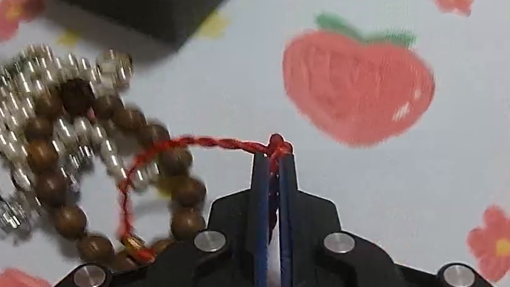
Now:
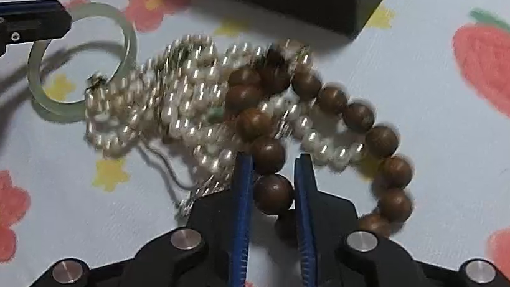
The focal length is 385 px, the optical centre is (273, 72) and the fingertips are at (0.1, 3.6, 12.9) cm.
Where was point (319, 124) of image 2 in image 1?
[121, 145]
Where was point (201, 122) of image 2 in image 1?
[19, 138]
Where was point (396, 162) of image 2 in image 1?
[188, 183]
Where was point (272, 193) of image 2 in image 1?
[67, 222]
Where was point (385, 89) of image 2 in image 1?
[195, 105]
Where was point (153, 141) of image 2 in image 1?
out of view
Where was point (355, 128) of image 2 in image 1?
[150, 149]
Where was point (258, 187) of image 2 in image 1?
[54, 216]
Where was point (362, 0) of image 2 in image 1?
[182, 11]
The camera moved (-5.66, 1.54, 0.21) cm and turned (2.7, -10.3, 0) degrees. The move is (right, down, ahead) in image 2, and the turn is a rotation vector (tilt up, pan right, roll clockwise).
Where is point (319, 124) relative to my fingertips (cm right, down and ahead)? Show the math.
Same point in image 1: (121, 145)
Lens distortion: too large to triangulate
Depth ~ 15.9 cm
Right of the camera = (x - centre x) * depth / focal length = (319 - 273) * 15.9 / 385 = 1.9 cm
Down from the camera = (y - centre y) * depth / focal length = (124 - 72) * 15.9 / 385 = 2.1 cm
From the fingertips = (right, down, depth) - fingertips = (1.9, 2.1, 15.9) - (0.1, 3.6, 12.9) = (1.8, -1.5, 3.0) cm
Would the fingertips close on that exact spot? no
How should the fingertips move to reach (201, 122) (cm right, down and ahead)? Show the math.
Same point in image 1: (19, 138)
Lens distortion: too large to triangulate
Depth ~ 16.3 cm
Right of the camera = (x - centre x) * depth / focal length = (201 - 273) * 16.3 / 385 = -3.0 cm
Down from the camera = (y - centre y) * depth / focal length = (122 - 72) * 16.3 / 385 = 2.1 cm
From the fingertips = (right, down, depth) - fingertips = (-3.0, 2.1, 16.3) - (0.1, 3.6, 12.9) = (-3.1, -1.5, 3.4) cm
Would the fingertips close on that exact spot? no
